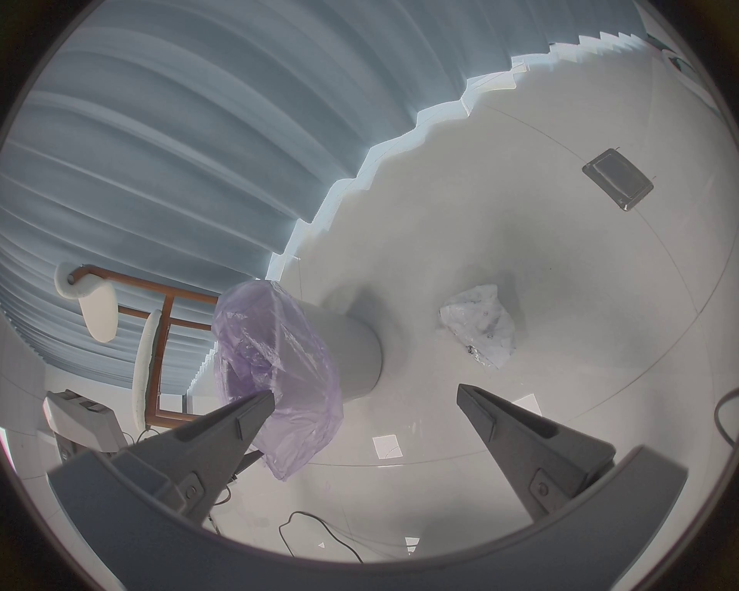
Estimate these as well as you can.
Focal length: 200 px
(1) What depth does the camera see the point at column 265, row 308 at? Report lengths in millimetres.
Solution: About 232 millimetres
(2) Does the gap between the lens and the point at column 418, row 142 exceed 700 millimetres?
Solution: Nope
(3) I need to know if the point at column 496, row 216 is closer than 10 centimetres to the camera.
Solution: Nope
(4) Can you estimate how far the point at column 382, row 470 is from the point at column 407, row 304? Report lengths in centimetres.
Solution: About 34.7 centimetres
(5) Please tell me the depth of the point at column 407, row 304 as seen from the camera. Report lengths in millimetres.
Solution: About 393 millimetres
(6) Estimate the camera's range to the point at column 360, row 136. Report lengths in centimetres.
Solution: About 53.3 centimetres
